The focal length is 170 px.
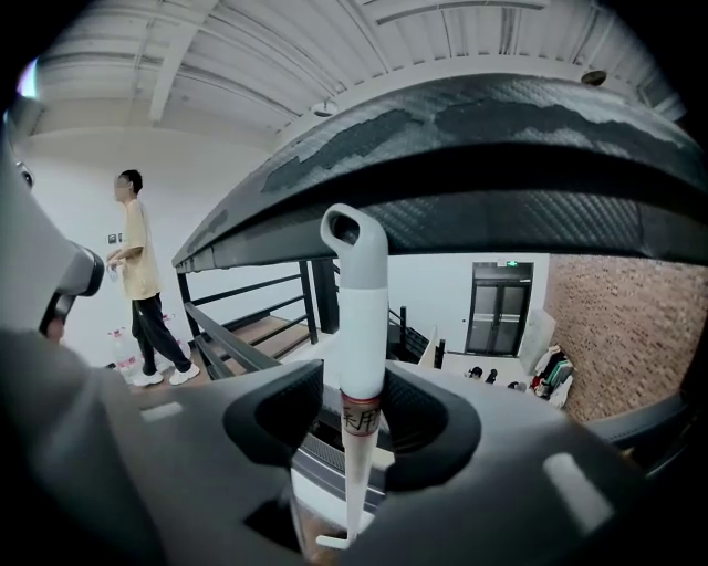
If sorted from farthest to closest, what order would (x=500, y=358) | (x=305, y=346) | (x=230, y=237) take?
(x=500, y=358), (x=305, y=346), (x=230, y=237)

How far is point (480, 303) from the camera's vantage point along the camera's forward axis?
4.398m

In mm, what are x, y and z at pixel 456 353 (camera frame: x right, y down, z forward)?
(3519, 2489, 4847)

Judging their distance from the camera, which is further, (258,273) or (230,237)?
(258,273)

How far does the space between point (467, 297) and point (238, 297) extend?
218.52 inches

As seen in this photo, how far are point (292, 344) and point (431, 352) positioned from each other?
3.265m

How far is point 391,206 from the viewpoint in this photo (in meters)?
0.072

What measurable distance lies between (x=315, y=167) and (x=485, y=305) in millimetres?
6002

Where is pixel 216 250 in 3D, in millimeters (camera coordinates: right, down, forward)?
(-178, -38, 182)

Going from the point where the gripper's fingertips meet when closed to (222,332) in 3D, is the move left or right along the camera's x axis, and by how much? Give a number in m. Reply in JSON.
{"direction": "left", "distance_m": 0.297}

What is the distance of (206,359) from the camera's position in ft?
2.188

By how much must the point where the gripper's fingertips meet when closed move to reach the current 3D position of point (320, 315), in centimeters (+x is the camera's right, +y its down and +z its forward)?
(-30.1, 29.4, 146.6)

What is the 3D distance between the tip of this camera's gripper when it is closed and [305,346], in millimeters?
1455

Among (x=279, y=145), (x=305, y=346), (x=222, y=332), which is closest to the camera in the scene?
(x=222, y=332)

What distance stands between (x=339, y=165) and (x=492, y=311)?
6.138 meters

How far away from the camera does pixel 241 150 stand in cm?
173.6

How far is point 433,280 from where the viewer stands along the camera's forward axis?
4.749 metres

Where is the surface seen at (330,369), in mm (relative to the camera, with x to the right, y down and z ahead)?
(-204, 840, 1438)

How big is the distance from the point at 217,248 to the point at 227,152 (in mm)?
2625

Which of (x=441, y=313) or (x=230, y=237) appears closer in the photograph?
(x=230, y=237)

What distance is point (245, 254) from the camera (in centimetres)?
14.2

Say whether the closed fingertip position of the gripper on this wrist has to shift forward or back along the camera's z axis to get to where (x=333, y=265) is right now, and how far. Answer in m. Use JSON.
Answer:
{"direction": "forward", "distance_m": 1.460}

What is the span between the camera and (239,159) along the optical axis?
1748mm

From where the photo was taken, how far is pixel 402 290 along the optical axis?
5.203 metres

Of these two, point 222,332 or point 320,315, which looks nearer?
point 222,332

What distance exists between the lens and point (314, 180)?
0.073 metres

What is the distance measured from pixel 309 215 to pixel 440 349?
15.780 feet
